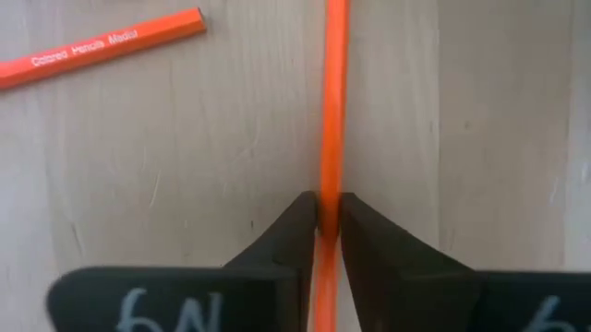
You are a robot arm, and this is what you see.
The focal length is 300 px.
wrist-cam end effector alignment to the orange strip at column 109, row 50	6 centimeters left and 6 centimeters up
